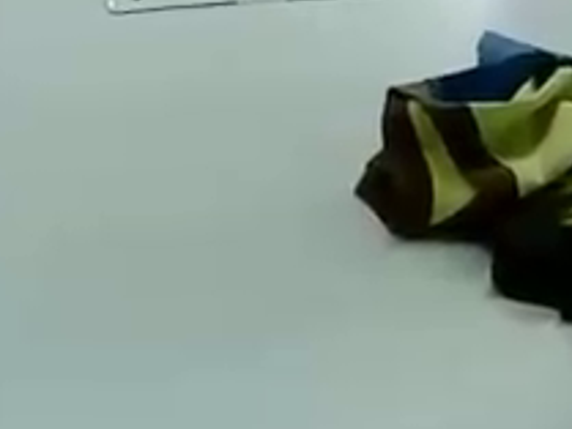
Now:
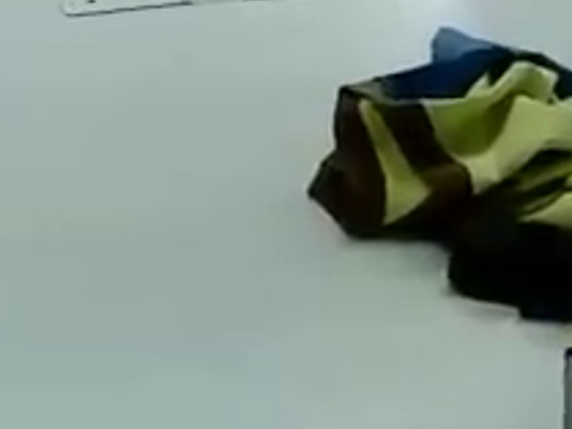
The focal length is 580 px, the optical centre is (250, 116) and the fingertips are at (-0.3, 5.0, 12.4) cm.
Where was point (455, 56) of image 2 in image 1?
[501, 59]
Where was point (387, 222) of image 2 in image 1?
[433, 223]
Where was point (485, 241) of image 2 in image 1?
[527, 243]
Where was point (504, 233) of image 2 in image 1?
[546, 236]
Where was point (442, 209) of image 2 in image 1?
[486, 210]
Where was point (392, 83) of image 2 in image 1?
[441, 85]
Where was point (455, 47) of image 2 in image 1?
[500, 51]
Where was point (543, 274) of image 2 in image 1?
out of view
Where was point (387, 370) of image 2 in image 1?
[429, 369]
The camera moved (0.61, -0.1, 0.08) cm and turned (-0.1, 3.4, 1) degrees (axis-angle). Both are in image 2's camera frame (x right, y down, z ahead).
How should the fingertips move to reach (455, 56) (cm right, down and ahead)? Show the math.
In image 1: (501, 59)
Lens distortion: too large to triangulate
Depth ≈ 31.8 cm
Right of the camera ≈ 11.8 cm
Down from the camera ≈ -3.5 cm
Offset = (right, down, depth) − fingertips = (11.8, -3.5, 31.8) − (-0.3, 5.0, 12.4) = (12.1, -8.5, 19.4) cm
Between the fingers? no
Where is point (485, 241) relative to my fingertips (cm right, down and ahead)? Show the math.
In image 1: (527, 243)
Lens distortion: too large to triangulate
Depth ≈ 25.2 cm
Right of the camera ≈ 11.0 cm
Down from the camera ≈ 5.9 cm
Offset = (right, down, depth) − fingertips = (11.0, 5.9, 25.2) − (-0.3, 5.0, 12.4) = (11.3, 0.9, 12.8) cm
Between the fingers? no
